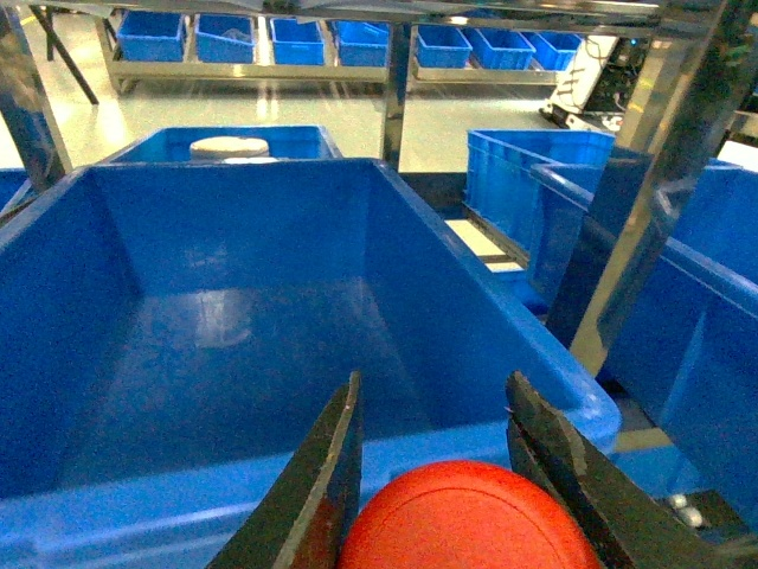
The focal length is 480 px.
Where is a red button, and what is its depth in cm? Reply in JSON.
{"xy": [468, 522], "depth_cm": 6.5}
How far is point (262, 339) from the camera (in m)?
0.555
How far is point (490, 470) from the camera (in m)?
0.074
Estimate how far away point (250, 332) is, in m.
0.565
